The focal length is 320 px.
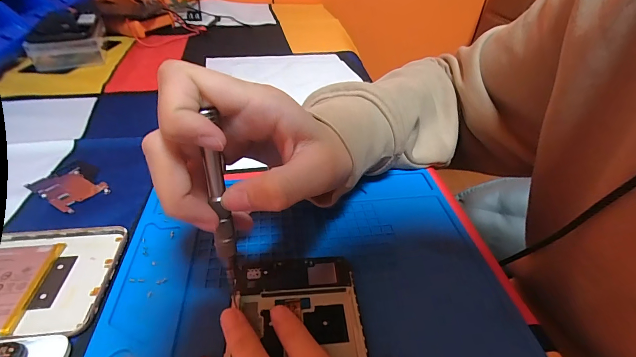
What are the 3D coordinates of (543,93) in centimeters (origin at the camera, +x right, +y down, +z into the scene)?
(18.7, -7.0, 26.6)

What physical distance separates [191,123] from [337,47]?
733 mm

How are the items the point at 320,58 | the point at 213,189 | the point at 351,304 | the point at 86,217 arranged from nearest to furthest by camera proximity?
1. the point at 213,189
2. the point at 351,304
3. the point at 86,217
4. the point at 320,58

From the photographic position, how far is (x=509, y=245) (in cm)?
52.5

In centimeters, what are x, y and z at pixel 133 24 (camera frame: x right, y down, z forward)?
(-31.9, -26.7, 55.6)

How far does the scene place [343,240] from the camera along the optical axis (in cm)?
22.2

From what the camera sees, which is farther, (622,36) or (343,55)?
(343,55)

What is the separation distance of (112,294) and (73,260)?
0.044 metres

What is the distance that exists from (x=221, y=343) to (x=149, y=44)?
541mm

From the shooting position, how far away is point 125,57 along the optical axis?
19.64 inches

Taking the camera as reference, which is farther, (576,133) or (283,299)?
(576,133)

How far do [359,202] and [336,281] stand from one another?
7.8 cm

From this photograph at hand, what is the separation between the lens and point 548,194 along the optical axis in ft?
0.941

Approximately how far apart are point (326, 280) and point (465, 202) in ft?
1.557

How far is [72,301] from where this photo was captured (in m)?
0.183

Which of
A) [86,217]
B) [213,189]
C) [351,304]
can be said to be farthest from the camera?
[86,217]

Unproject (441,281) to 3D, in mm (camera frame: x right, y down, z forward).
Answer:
(76, 64, 198)

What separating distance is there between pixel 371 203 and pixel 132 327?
17.2cm

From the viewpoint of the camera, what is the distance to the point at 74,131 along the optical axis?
32.9cm

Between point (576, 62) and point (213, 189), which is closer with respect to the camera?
point (213, 189)

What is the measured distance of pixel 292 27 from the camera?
703 millimetres

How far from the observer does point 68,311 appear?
0.584 feet

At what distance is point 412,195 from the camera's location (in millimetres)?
260
